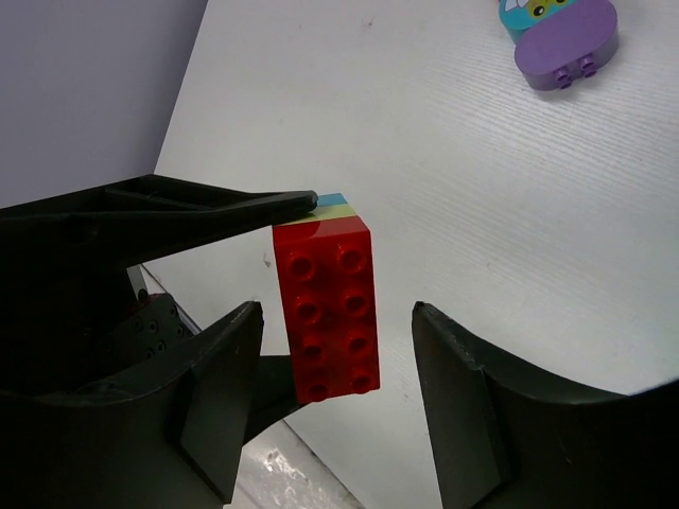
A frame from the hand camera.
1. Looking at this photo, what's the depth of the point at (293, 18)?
47.3cm
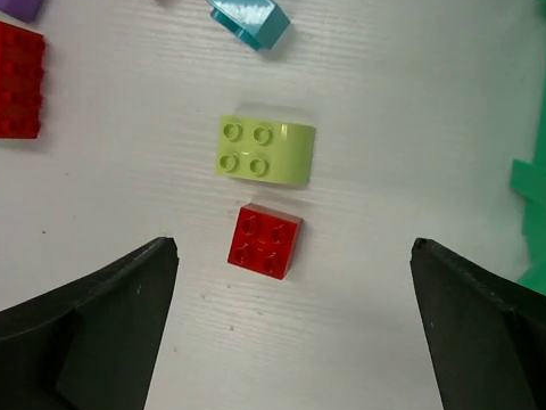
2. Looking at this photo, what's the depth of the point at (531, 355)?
7.2cm
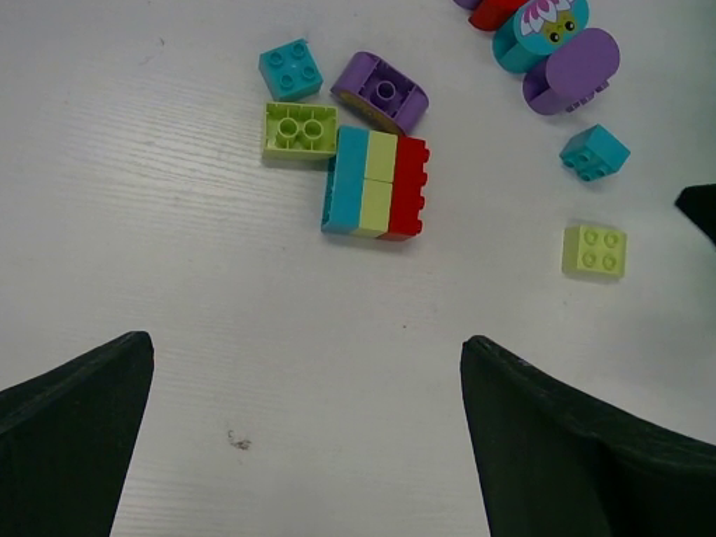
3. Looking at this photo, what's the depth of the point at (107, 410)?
11.6cm
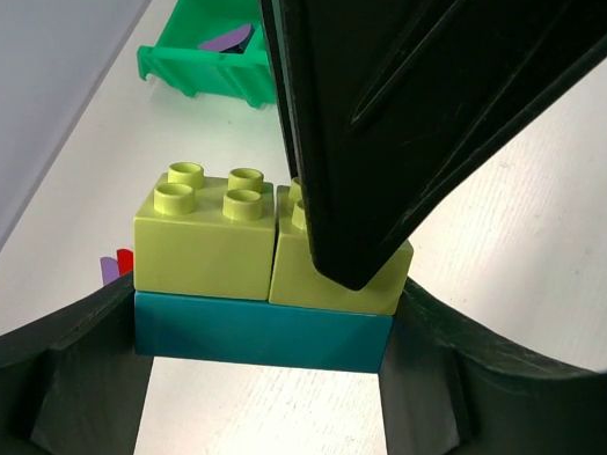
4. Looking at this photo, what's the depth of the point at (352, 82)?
7.7cm
